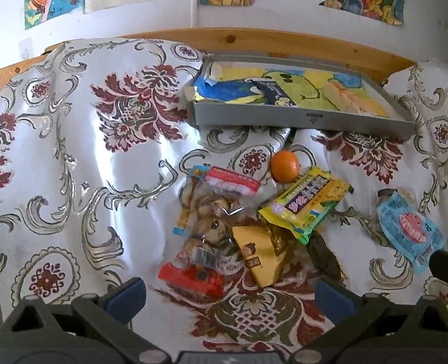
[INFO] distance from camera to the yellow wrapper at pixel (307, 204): 10 in
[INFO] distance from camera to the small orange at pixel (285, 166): 11 in
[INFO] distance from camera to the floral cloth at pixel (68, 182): 10 in
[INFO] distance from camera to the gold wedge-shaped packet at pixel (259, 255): 9 in
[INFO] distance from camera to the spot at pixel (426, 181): 11 in
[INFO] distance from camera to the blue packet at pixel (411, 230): 9 in
